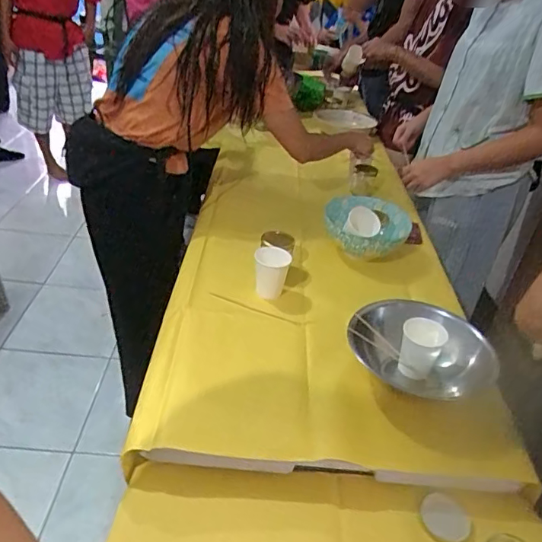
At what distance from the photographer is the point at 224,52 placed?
1030 millimetres

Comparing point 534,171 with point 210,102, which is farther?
point 534,171

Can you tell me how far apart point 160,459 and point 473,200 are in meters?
1.03

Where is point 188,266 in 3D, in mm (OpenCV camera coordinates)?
(-181, -9, 1081)

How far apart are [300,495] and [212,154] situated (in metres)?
1.13

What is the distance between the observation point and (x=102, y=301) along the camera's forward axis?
6.252 feet

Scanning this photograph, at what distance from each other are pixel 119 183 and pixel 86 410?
2.821 feet

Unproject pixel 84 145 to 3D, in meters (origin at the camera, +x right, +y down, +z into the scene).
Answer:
(-0.431, -0.290, 1.139)

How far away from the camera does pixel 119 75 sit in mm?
1064

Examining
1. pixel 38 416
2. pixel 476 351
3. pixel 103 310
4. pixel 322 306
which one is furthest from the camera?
pixel 103 310

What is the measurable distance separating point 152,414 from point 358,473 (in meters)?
0.32

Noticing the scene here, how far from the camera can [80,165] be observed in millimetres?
1161

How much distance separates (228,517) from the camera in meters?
0.67

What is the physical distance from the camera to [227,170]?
1485mm

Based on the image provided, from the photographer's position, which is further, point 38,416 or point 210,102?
point 38,416

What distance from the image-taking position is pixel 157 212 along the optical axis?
1.15 m

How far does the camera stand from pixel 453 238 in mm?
1425

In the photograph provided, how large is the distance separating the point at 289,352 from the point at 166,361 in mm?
213

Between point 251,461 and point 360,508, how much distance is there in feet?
0.55

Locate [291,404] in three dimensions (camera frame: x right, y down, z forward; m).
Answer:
(0.033, 0.215, 0.797)

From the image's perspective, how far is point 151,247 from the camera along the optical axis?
1180mm

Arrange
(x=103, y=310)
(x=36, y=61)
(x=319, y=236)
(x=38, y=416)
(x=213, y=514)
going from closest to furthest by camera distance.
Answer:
(x=213, y=514)
(x=319, y=236)
(x=38, y=416)
(x=103, y=310)
(x=36, y=61)

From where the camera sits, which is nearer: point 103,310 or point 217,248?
point 217,248
